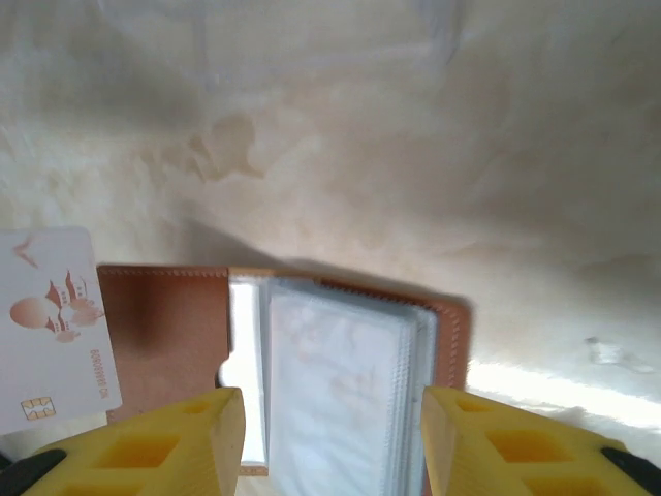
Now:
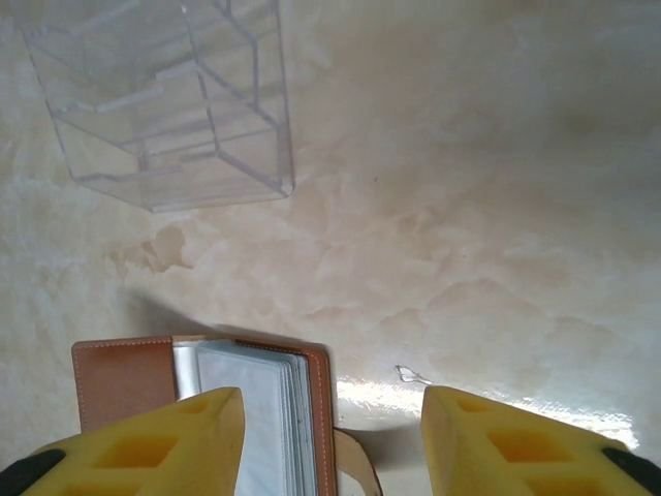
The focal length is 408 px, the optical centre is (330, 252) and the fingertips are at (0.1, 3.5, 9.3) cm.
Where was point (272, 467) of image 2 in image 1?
[367, 457]
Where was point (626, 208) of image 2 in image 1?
out of view
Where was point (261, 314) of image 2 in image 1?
[366, 247]
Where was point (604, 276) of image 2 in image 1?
out of view
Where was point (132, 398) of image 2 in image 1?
[171, 346]
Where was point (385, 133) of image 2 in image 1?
out of view
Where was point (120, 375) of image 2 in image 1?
[155, 315]
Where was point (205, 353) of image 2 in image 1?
[281, 295]
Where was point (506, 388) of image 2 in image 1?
out of view
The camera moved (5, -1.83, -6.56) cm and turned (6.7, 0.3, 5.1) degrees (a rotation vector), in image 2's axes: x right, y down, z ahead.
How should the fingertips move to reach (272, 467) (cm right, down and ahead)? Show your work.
In image 1: (367, 457)
Lens distortion: small
With the camera's turn undone = (367, 457) rotated by (-6.7, -0.3, -5.1) degrees = (389, 516)
Shift in x = 389 - 272 = 117 px
Pixels from centre = 389 - 330 = 59 px
Depth = (focal length · move right - pixels from centre · move ahead) / shift = (408 · 5 - 59 · (-6.56)) / 117 = (2040 - (-387.04)) / 117 = 2427.04 / 117 = 20.7 cm
Right of the camera = (x - centre x) · depth / focal length = (272 - 330) · 20.7 / 408 = -2.9 cm
Down from the camera = (y - centre y) · depth / focal length = (467 - 252) · 20.7 / 408 = 10.9 cm
From the fingertips = (right, down, depth) - fingertips = (-2.9, 10.9, 20.7) - (0.1, 3.5, 9.3) = (-3.0, 7.4, 11.4) cm
Between the fingers? no
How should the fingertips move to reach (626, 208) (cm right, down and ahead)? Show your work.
In image 1: out of view, so can't triangulate
Depth ≈ 13.4 cm
Right of the camera ≈ 9.9 cm
Down from the camera ≈ -1.5 cm
From the fingertips = (right, down, depth) - fingertips = (9.9, -1.5, 13.4) - (0.1, 3.5, 9.3) = (9.8, -5.0, 4.1) cm
Between the fingers? no
